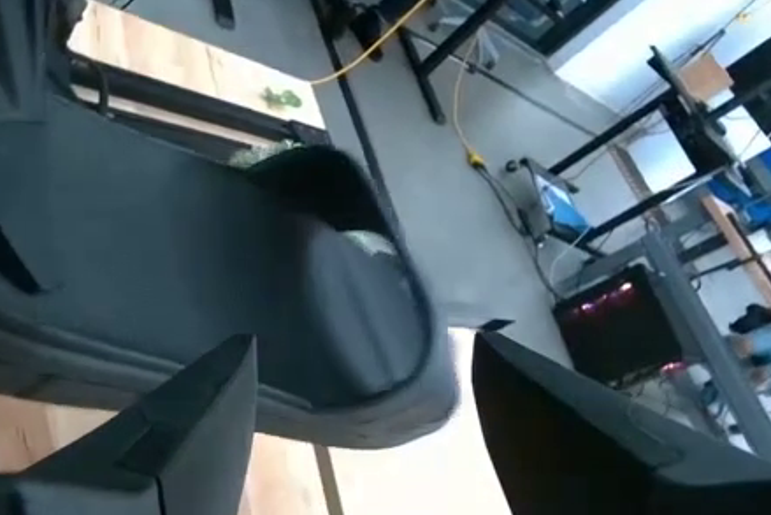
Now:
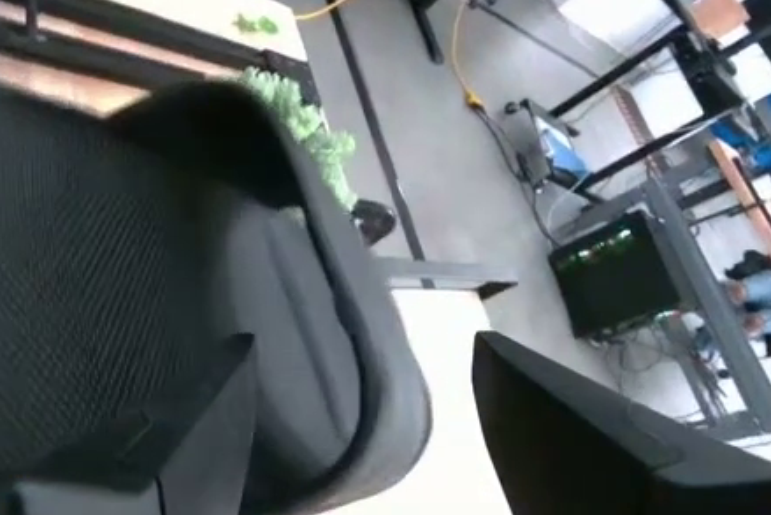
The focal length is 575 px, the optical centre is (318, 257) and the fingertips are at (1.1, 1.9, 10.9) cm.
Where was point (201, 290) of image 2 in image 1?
[296, 292]
